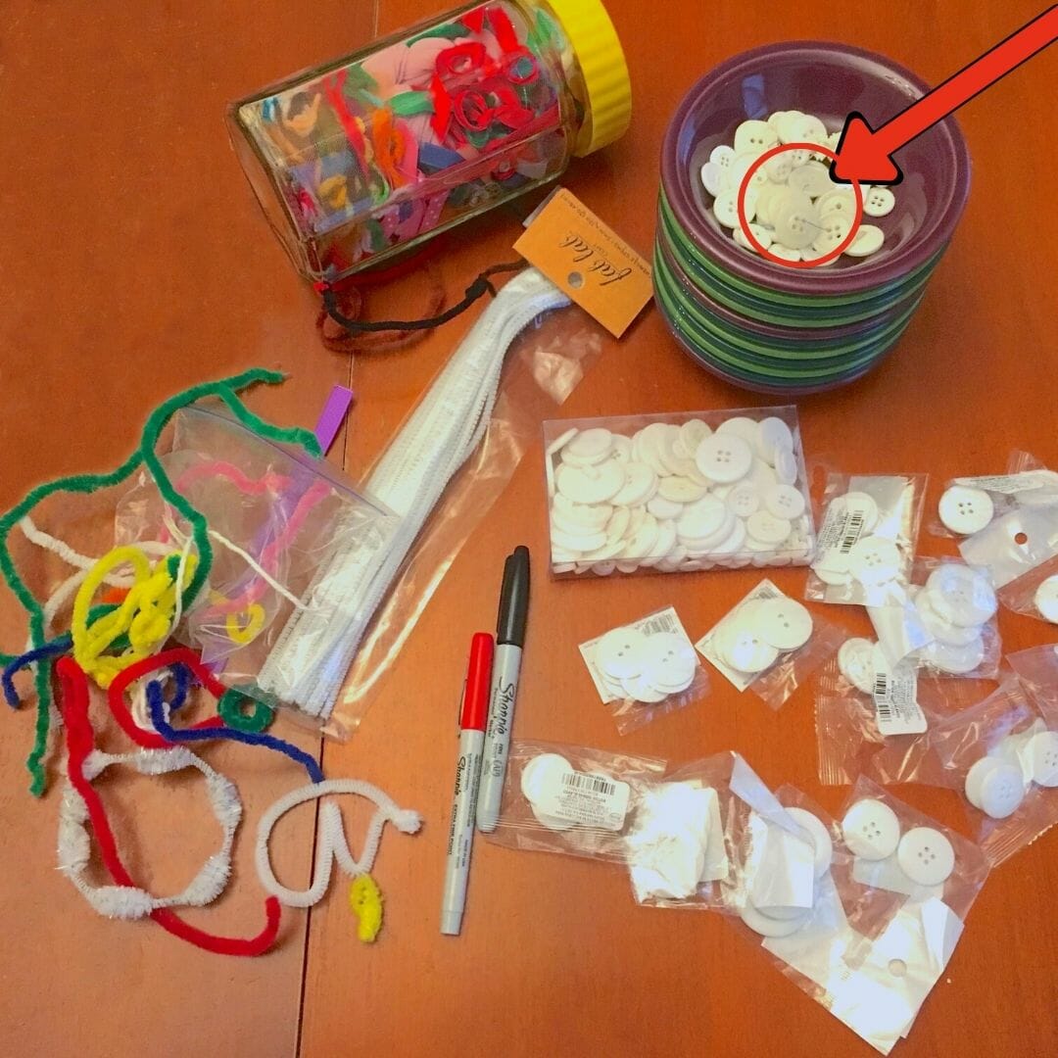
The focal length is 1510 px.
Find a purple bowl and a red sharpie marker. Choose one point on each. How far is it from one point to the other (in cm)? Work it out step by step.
Purple bowl: at (831, 104), depth ≈ 68.9 cm
Red sharpie marker: at (466, 782), depth ≈ 66.8 cm
Offset across the image ≈ 34.8 cm
Depth offset = 68.9 − 66.8 = 2.1 cm
Straight-line distance = √(offset across the image² + depth offset²) = √(34.8² + 2.1²) = 34.9 cm
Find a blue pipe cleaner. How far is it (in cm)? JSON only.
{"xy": [221, 731], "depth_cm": 66.8}
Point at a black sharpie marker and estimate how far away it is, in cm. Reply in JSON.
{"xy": [503, 685], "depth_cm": 68.1}
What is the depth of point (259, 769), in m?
0.678
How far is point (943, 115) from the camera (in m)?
0.641
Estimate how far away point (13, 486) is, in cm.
71.4
